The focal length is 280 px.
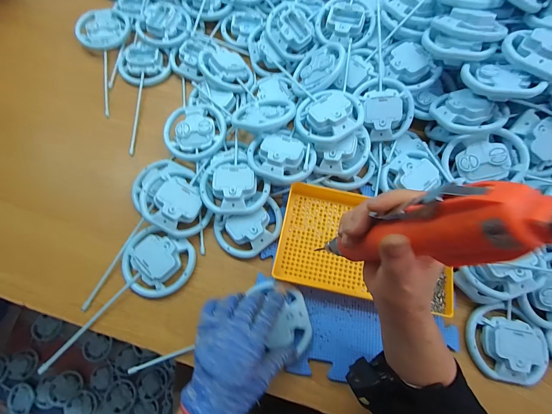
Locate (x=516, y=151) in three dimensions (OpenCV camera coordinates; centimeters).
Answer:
(35.3, -8.2, 41.1)

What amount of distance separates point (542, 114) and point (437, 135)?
13.5 cm

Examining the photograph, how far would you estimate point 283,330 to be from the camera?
35.8 centimetres

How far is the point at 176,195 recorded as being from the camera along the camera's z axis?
40.4 centimetres

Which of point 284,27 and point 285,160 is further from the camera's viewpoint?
point 284,27

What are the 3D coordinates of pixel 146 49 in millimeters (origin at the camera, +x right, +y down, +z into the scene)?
(-255, -311, 551)

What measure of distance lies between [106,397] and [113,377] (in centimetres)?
6.2

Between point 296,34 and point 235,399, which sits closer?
point 235,399

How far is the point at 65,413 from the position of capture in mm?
979

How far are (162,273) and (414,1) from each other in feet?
1.95

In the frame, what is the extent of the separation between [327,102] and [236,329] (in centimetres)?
34.1

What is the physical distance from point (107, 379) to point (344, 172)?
1.15 meters

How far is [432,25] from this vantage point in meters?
0.45

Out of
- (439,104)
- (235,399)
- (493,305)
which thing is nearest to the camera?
(235,399)

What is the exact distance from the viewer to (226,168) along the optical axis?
0.42 m

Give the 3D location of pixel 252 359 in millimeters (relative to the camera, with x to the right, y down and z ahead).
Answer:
(-26, 164, 298)

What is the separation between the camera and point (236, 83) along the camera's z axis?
519 mm

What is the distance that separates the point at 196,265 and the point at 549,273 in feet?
1.61

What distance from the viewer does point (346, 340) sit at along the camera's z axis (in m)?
0.39

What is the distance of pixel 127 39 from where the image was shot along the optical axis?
0.58 metres

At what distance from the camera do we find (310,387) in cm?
37.4

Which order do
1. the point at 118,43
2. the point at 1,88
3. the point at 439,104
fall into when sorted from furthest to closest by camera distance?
the point at 1,88, the point at 118,43, the point at 439,104

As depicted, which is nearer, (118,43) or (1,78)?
(118,43)
